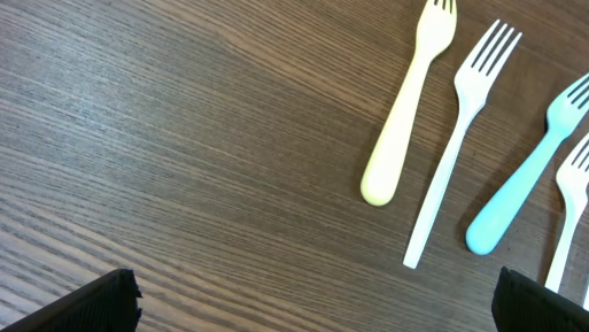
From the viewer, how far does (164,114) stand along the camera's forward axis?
211mm

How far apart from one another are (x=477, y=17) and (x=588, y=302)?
215 mm

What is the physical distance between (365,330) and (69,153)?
0.622 feet

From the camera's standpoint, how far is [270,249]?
0.213 meters

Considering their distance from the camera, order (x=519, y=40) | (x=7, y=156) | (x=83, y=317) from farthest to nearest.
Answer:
(x=519, y=40)
(x=7, y=156)
(x=83, y=317)

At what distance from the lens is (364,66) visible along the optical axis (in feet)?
0.775

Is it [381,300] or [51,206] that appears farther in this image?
[381,300]

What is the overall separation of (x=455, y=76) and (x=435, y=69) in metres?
0.015

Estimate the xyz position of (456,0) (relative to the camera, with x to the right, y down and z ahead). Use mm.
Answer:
(116, -118, 255)

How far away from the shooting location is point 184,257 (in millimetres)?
204

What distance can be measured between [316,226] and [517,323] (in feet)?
0.466

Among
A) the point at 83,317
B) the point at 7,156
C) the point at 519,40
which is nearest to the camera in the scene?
the point at 83,317

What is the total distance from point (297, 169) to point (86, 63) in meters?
0.129

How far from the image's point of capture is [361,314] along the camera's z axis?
0.218 meters

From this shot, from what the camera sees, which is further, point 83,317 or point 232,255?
point 232,255

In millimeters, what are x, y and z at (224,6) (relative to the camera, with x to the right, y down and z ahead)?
(-42, -96, 224)

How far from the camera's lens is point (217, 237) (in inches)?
8.20

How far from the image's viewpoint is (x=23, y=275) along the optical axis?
19.0 cm

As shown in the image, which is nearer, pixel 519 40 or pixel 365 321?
pixel 365 321

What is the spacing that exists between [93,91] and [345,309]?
7.28 inches

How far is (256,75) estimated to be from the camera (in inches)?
8.76

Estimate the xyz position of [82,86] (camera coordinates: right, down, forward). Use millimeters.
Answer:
(-113, -43, 204)

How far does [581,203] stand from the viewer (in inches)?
9.91
